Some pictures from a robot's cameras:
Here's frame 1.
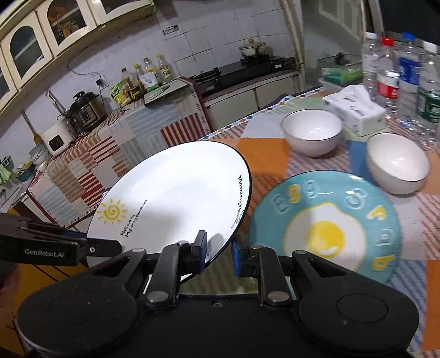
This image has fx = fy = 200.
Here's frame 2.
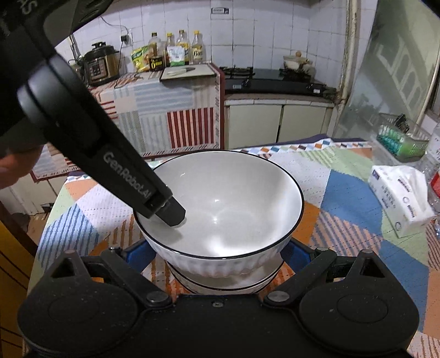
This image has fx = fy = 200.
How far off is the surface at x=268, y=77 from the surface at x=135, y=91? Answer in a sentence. The distance from the surface at x=135, y=91 to the surface at x=268, y=77 is 773 millimetres.
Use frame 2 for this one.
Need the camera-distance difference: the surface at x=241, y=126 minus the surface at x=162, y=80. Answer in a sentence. The additional distance from the camera to the surface at x=241, y=126, beyond the surface at x=162, y=80, is 304 millimetres.
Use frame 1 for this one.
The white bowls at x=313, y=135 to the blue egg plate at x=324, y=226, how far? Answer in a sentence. The distance from the white bowls at x=313, y=135 to the blue egg plate at x=324, y=226 is 205 millimetres.
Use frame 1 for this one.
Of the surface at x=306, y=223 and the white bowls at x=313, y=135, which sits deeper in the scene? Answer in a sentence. For the surface at x=306, y=223 versus the white bowls at x=313, y=135, the deeper object is the white bowls at x=313, y=135.
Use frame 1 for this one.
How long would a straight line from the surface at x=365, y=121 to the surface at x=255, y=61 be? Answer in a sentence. The distance from the surface at x=365, y=121 to the surface at x=255, y=61 is 1212 millimetres.
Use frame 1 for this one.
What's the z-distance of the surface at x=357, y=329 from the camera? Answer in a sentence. The image puts the surface at x=357, y=329 at a depth of 35 millimetres.
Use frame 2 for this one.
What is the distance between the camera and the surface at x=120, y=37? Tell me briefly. The surface at x=120, y=37 is at a depth of 947 millimetres.
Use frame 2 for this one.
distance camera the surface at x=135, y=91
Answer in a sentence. The distance between the lens and the surface at x=135, y=91 is 878 millimetres.
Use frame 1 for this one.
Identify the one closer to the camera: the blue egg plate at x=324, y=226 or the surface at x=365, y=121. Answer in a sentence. Looking at the blue egg plate at x=324, y=226 and the surface at x=365, y=121, what sits nearer the lens is the blue egg plate at x=324, y=226.
